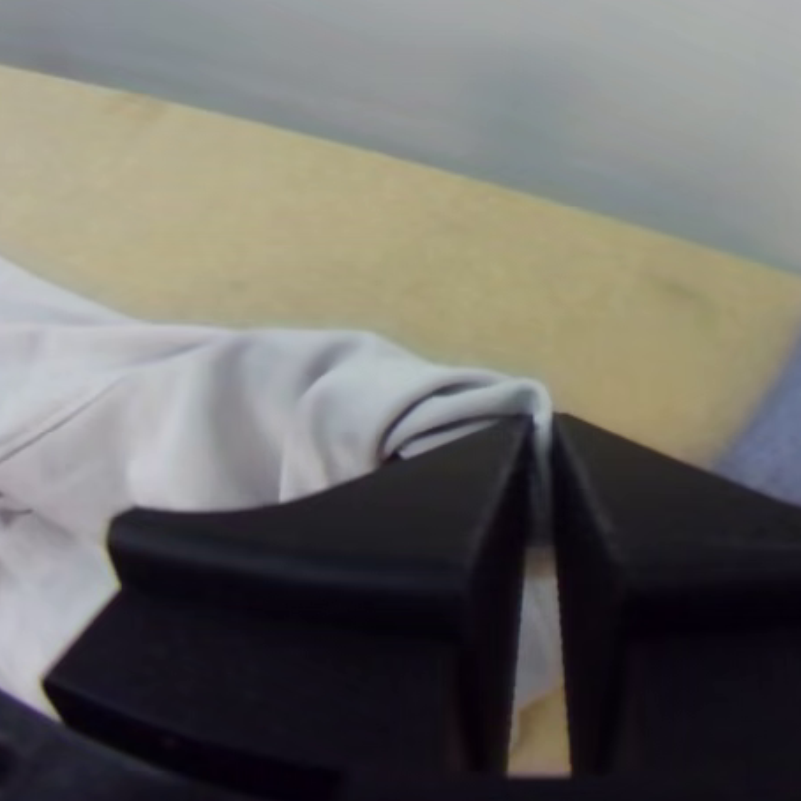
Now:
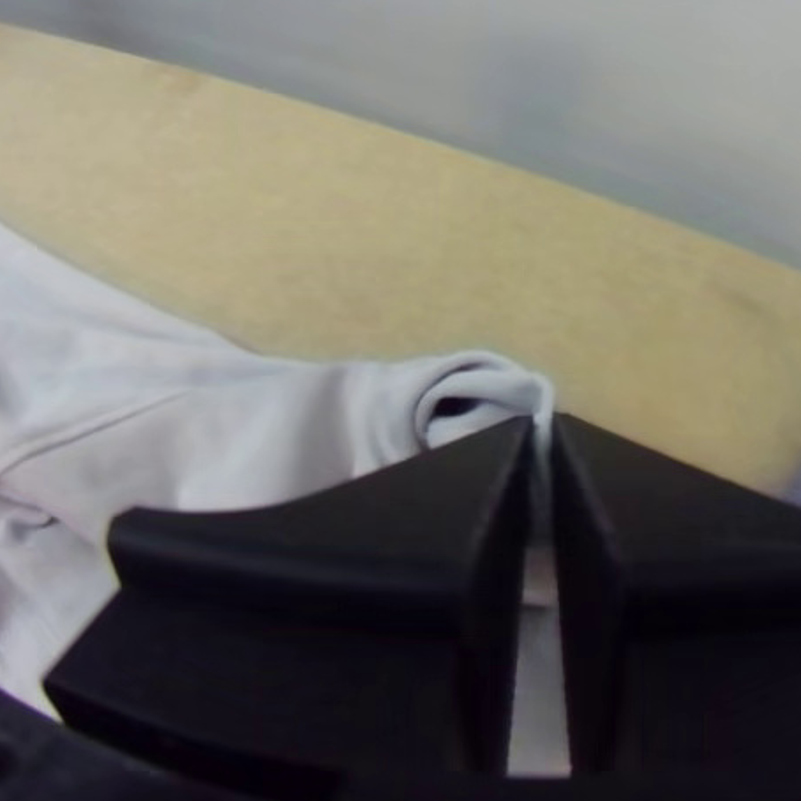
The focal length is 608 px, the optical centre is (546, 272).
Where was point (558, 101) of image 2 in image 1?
[503, 108]
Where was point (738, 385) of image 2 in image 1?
[668, 368]
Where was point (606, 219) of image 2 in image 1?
[540, 218]
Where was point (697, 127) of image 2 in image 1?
[640, 126]
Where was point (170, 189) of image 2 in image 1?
[135, 210]
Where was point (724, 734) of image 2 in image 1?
on the gripper
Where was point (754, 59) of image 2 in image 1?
[689, 55]
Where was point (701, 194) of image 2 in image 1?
[649, 190]
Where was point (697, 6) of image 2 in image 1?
[630, 8]
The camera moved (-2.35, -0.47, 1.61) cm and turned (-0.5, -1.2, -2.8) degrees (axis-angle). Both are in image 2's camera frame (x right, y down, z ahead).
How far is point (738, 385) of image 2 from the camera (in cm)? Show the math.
Match in image 1: (668, 368)
Lens distortion: too large to triangulate
Depth by eye ≈ 23.7 cm
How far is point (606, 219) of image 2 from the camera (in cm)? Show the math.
Match in image 1: (540, 218)
Lens distortion: small
Without the rotation = (540, 218) rotated by (0.5, 1.2, 2.8) degrees = (556, 213)
Parallax in x = 556 - 606 = -50 px
Pixels from centre = 556 - 546 = 10 px
Depth = (focal length · move right - pixels from centre · move ahead) / parallax = (608 · (-2.35) - 10 · 1.61) / (-50) = (-1428.8 - 16.1) / (-50) = -1444.9 / (-50) = 28.9 cm
